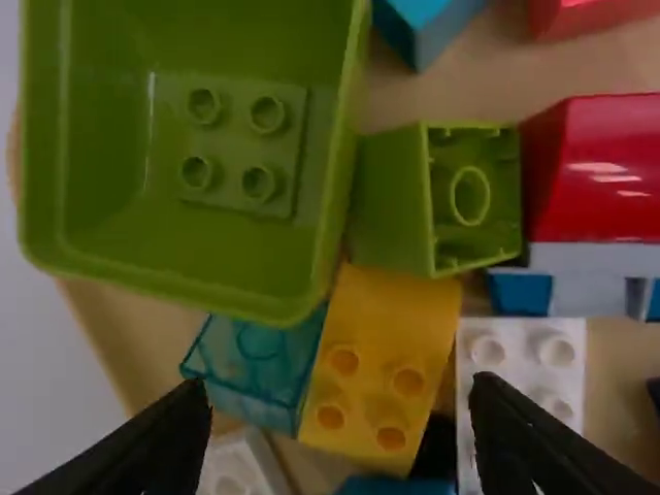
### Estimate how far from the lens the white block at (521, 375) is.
About 4 inches.

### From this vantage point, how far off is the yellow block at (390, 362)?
About 4 inches.

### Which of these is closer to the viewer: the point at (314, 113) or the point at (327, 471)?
The point at (314, 113).

